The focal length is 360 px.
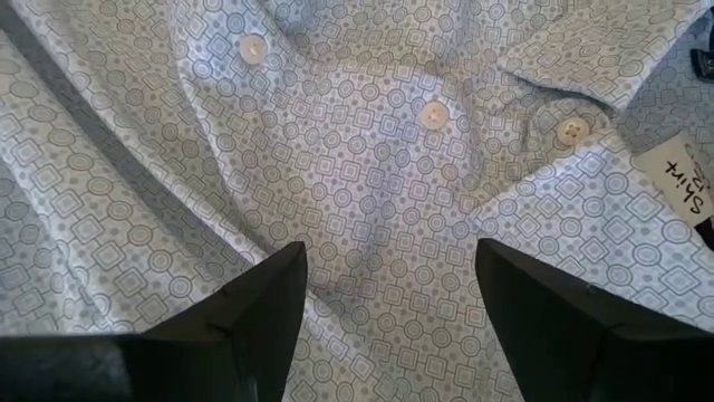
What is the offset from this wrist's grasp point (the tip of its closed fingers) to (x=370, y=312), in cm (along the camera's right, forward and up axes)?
(-0.5, 4.8, -2.9)

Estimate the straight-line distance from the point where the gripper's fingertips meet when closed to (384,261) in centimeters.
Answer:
5.2

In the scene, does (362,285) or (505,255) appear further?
(362,285)

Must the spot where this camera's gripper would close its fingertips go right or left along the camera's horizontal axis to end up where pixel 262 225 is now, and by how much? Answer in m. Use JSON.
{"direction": "left", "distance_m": 0.052}

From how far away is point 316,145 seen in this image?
6.64 inches

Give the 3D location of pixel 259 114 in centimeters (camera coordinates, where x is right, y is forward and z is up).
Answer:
(-4.6, 17.1, 4.2)

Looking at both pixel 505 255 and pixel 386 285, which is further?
pixel 386 285

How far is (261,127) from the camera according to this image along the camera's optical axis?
0.170 m

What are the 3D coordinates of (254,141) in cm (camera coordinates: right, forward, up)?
(-4.7, 16.8, 2.8)

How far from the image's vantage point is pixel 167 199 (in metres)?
0.161

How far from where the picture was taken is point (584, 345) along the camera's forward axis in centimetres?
6.3

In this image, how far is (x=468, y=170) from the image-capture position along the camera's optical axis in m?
0.169

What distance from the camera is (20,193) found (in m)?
0.155

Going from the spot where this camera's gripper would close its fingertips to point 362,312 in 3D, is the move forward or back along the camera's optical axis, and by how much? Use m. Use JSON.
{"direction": "forward", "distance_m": 0.047}

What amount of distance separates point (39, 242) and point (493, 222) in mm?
197

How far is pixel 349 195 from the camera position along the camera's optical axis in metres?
0.163

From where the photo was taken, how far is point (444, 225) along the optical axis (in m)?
0.163

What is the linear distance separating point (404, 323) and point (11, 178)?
181mm

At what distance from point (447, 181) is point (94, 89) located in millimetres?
164

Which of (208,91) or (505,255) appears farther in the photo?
(208,91)

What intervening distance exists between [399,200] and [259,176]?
6.5cm

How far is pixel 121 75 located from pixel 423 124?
14.5 centimetres

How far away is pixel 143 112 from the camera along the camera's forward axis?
0.545 ft

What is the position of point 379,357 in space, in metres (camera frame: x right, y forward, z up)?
(0.010, 0.152, -0.065)

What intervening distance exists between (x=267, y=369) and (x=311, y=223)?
90mm
